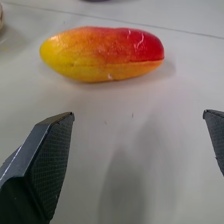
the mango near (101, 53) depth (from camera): 17 cm
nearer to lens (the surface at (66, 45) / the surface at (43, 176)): the surface at (43, 176)
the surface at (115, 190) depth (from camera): 12 cm
